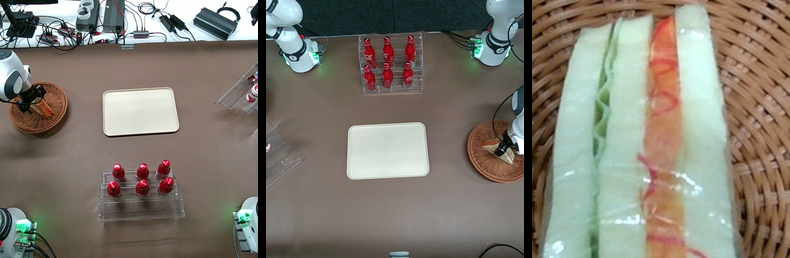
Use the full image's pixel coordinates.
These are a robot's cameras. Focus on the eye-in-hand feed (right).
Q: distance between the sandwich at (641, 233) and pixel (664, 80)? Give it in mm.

47

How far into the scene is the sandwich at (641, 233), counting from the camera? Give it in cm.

12.3

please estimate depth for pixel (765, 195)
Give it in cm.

19.8

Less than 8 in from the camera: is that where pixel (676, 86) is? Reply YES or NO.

YES

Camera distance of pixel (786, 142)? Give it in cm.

19.4

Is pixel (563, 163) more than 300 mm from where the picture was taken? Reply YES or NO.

NO

